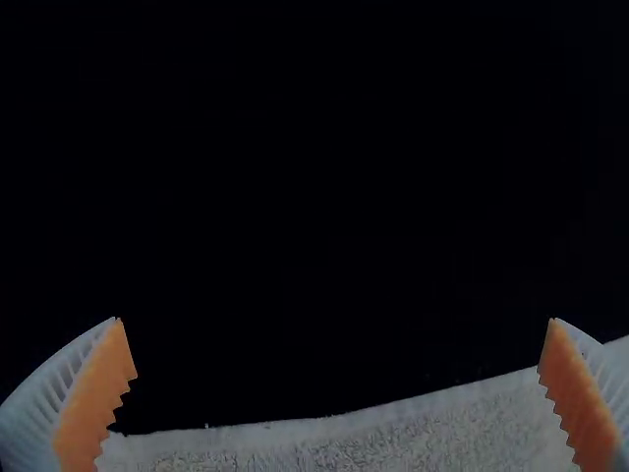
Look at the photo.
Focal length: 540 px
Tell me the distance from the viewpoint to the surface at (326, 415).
About 7 in from the camera.
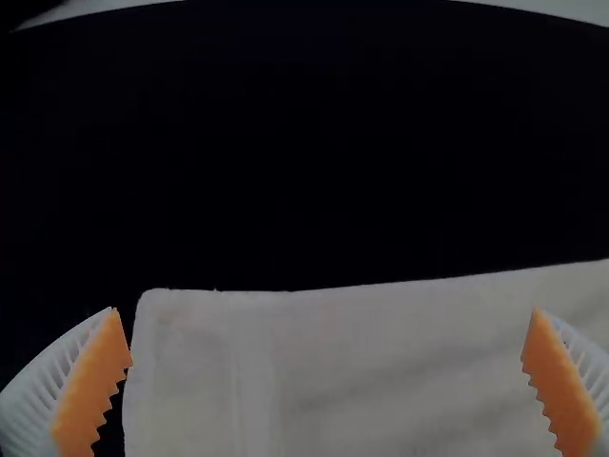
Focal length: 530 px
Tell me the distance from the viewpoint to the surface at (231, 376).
About 11 in from the camera.
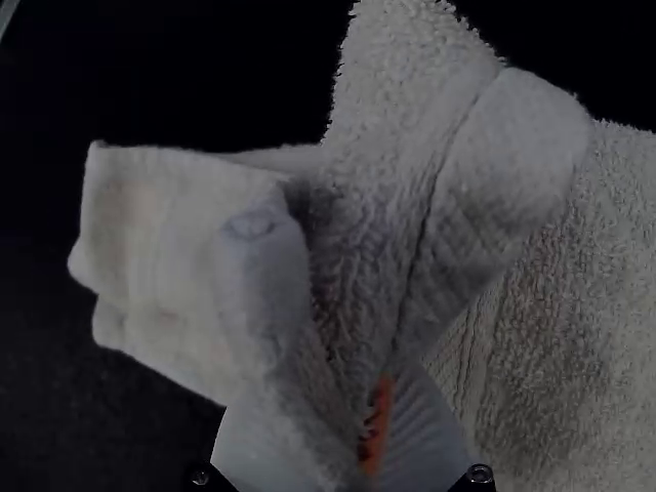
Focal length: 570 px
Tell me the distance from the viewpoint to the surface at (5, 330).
About 14 in from the camera.
